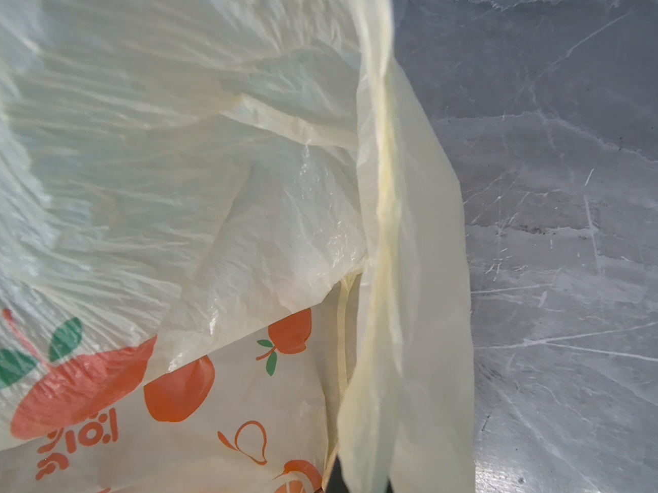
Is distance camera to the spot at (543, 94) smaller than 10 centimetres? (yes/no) no
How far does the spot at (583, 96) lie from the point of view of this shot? 23.1 centimetres
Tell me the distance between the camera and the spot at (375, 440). 7.9 centimetres
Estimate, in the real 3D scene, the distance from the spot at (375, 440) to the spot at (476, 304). 20.1 centimetres
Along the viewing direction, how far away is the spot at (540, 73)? 24.5 centimetres
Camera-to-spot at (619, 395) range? 20.7 centimetres
